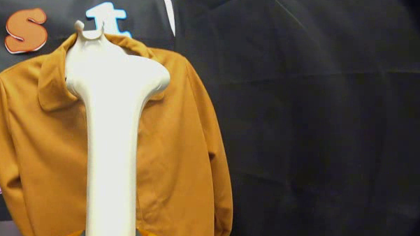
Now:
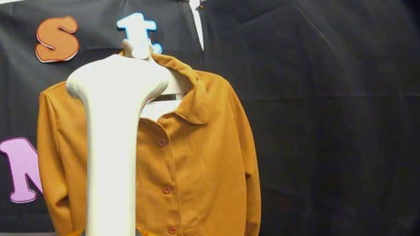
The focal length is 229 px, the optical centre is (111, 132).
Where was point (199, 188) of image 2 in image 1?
[157, 168]
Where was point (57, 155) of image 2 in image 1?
[8, 134]
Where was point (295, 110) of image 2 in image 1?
[267, 92]
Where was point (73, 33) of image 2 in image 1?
[42, 23]
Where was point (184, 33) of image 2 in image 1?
[155, 21]
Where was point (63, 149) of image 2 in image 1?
[14, 127]
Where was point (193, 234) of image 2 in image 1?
[155, 219]
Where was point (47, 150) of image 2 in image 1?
out of view
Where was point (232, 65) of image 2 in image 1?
[202, 50]
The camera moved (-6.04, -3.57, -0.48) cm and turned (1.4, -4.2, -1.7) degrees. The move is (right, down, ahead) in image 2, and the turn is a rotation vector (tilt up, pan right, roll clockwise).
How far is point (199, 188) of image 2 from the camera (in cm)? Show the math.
Same point in image 1: (157, 168)
Lens distortion: too large to triangulate
Depth by eye ≈ 42.1 cm
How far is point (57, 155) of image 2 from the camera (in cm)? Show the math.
Same point in image 1: (8, 134)
Lens distortion: too large to triangulate
Depth by eye ≈ 41.6 cm
